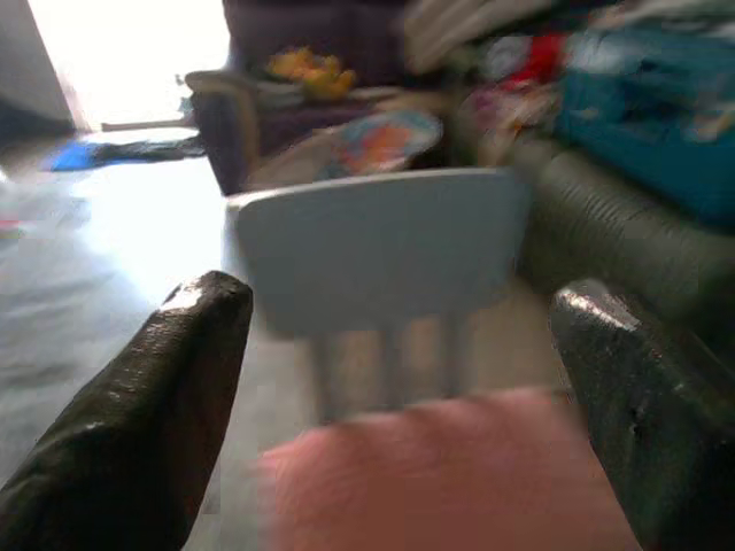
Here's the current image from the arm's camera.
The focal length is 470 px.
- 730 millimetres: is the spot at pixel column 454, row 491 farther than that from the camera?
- No.
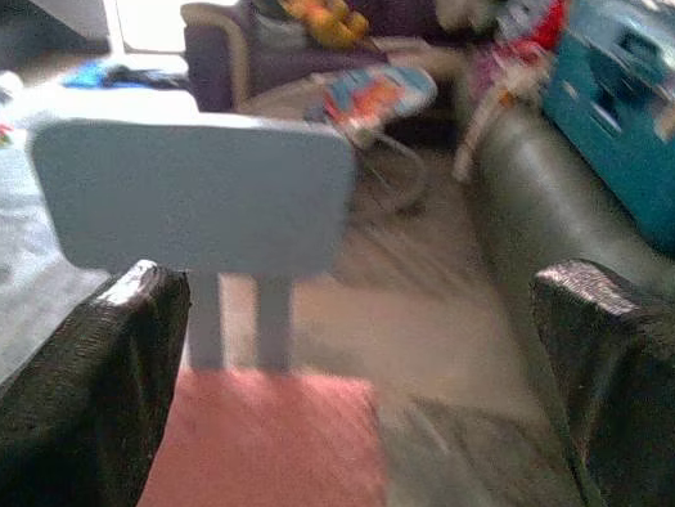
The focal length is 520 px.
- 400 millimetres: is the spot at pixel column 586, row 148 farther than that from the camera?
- Yes.
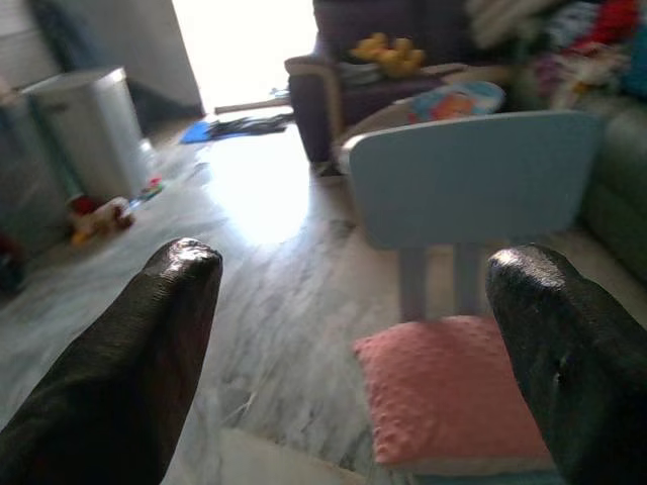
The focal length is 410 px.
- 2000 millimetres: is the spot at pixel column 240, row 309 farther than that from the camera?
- No.
